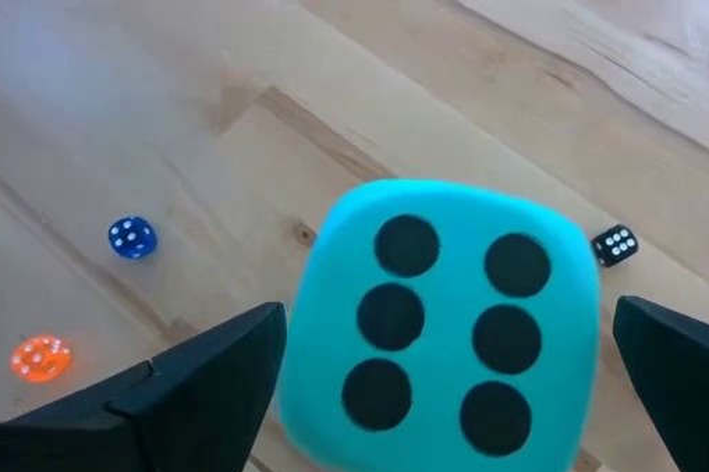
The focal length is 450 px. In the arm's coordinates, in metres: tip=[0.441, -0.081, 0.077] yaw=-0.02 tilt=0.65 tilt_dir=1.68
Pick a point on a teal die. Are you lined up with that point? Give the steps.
Teal die: at (442, 334)
Where the gripper would land, going straight down: (462, 325)
Gap right in the image ~ -0.005 m
Gap up in the image ~ -0.002 m
Image right, in the arm's axes = (cos(yaw), sin(yaw)) = (cos(-0.02), sin(-0.02)) = (1.000, -0.020)
Image up, in the arm's axes = (-sin(yaw), cos(yaw)) = (0.020, 1.000)
Move = gap right * image right + gap up * image up = -0.005 * (1.000, -0.020) + (-0.002) * (0.020, 1.000) = (-0.005, -0.002) m
New position = tip + move = (0.441, -0.081) + (-0.005, -0.002) = (0.436, -0.083) m
Distance to move = sqrt((-0.005)**2 + (-0.002)**2) = 0.005 m
Lined up (within 0.02 m)? 0.005 < 0.02, so yes
